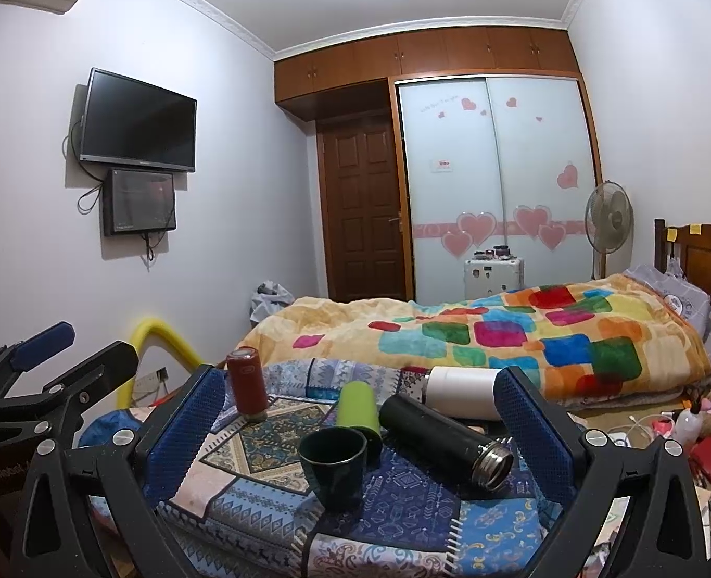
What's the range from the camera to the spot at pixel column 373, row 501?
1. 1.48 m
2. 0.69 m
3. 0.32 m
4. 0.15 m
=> 3
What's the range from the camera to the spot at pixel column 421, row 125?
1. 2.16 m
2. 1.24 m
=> 1
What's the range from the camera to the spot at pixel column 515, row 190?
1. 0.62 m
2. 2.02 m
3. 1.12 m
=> 2
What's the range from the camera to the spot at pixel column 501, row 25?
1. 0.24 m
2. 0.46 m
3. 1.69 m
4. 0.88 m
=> 3
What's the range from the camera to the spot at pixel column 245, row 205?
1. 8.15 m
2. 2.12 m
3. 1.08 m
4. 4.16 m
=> 2
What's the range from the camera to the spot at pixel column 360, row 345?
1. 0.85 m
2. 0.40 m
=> 1
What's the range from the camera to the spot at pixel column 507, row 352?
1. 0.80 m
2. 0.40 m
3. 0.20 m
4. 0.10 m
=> 1
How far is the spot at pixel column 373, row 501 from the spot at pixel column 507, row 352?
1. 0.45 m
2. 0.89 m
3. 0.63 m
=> 3
